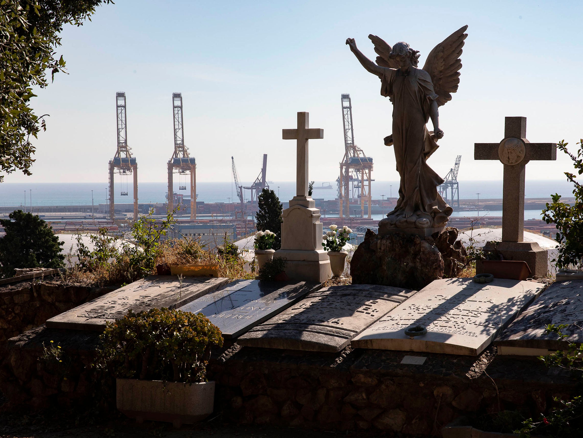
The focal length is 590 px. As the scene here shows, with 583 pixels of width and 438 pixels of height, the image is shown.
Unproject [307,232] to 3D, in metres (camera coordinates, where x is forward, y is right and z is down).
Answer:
(8.22, 0.22, 0.19)

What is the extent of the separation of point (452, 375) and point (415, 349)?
1.40 feet

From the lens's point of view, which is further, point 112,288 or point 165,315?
point 112,288

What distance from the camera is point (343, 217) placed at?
71740 mm

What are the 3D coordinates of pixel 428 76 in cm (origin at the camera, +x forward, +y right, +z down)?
(742, 174, -180)

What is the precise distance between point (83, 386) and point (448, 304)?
3.76 m

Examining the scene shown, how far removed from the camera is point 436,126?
7400 mm

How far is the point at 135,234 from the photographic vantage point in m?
8.66

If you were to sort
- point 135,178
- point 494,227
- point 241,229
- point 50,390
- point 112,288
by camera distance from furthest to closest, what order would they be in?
point 135,178
point 241,229
point 494,227
point 112,288
point 50,390

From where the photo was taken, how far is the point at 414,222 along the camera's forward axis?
290 inches

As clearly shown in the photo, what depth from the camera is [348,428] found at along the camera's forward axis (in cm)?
505

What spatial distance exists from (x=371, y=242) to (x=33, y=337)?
409cm

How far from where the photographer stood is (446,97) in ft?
25.6

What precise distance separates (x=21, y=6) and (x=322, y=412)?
4.66m

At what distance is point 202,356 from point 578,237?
4.11m

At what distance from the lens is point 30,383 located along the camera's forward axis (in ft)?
20.0

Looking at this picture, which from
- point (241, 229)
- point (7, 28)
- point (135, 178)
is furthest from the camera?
point (135, 178)

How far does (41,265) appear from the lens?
1521cm

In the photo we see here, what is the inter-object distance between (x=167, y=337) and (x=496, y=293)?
11.1ft

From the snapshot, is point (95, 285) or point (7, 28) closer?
point (7, 28)

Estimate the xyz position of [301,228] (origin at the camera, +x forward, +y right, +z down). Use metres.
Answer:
(8.25, 0.14, 0.13)

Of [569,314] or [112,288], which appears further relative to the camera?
[112,288]

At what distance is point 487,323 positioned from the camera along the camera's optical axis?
207 inches
